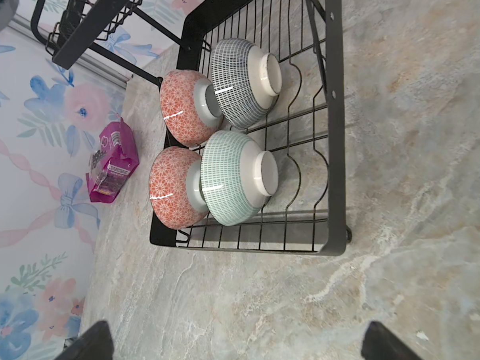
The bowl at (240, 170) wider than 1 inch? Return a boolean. true
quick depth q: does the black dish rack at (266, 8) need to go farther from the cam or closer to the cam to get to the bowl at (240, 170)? closer
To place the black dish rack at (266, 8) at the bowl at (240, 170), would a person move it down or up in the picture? down
